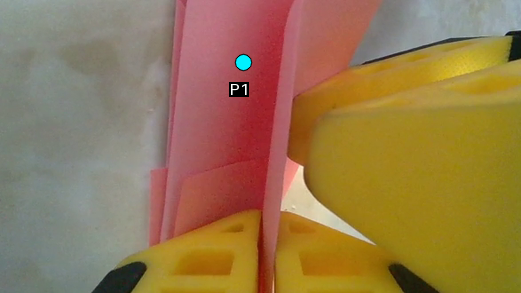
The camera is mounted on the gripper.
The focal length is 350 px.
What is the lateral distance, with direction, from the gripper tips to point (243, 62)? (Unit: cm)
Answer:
0.6 cm left
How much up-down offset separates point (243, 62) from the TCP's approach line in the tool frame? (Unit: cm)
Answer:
4.2 cm up
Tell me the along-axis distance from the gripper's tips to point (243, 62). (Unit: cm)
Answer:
Around 1.4 cm
